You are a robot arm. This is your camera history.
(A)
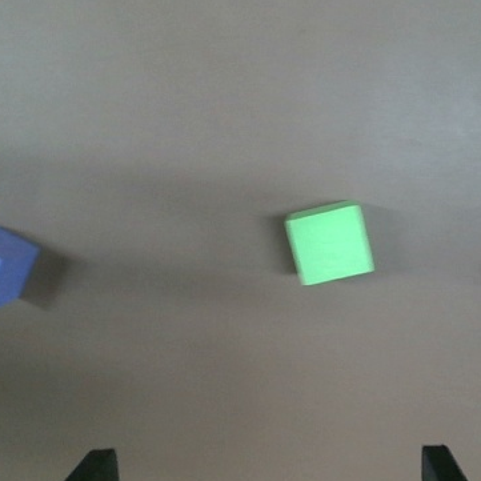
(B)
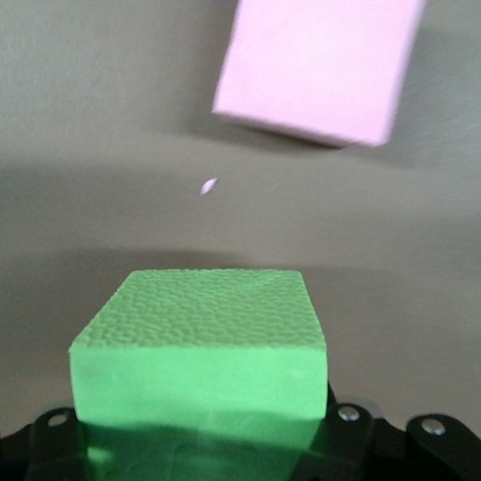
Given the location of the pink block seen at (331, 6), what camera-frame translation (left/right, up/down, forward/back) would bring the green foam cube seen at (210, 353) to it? right: 3.6 cm / up: 9.9 cm / forward: 4.5 cm
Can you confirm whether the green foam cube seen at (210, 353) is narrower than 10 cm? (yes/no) yes
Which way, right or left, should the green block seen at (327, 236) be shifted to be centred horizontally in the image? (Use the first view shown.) left
